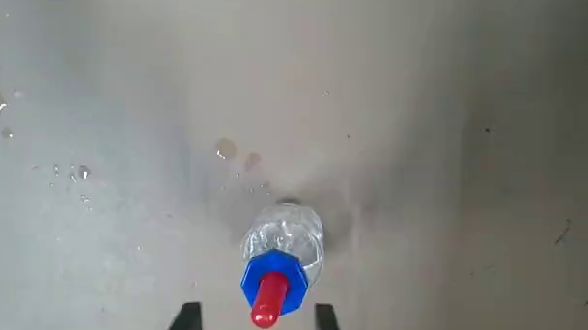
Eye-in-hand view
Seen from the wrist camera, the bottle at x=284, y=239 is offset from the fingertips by 1.1 cm to the right.
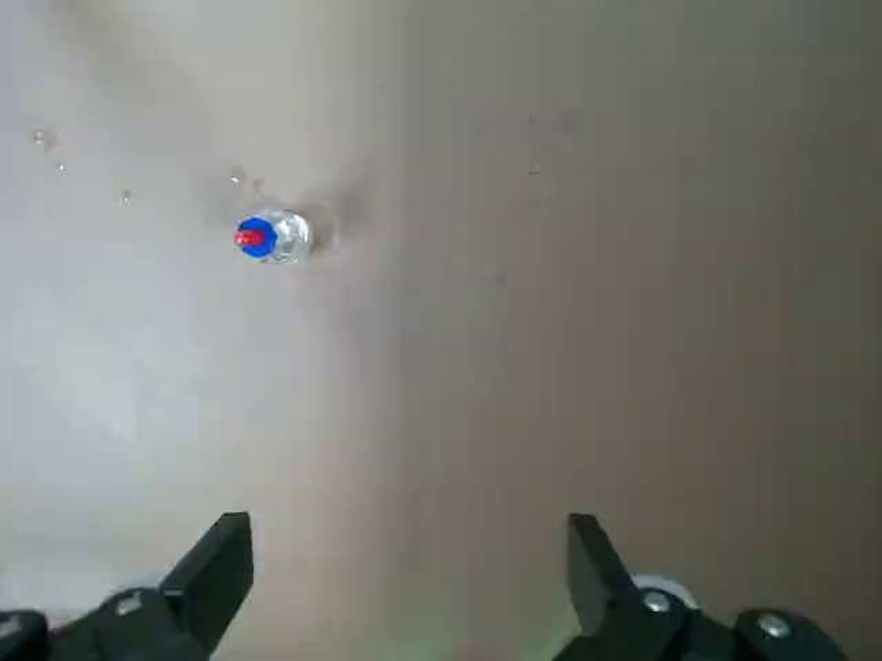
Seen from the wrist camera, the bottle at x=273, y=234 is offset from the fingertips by 14.7 cm to the left.
